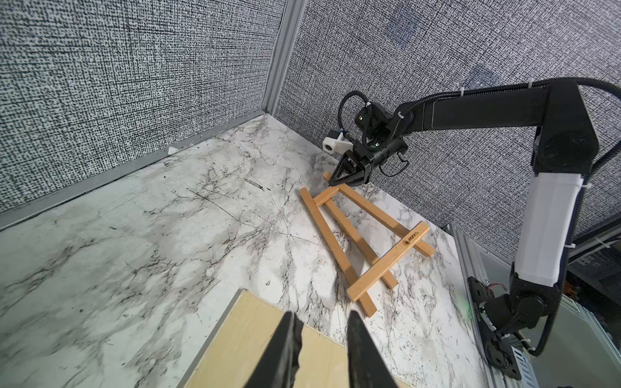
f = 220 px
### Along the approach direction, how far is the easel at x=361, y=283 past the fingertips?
19.1 cm

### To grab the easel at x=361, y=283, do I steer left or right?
right

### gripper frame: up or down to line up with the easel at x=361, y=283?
down

